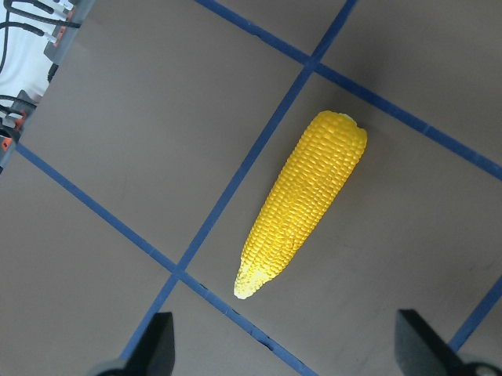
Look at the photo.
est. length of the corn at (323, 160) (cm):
18.1
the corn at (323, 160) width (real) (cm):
4.7
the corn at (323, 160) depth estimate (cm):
28.8
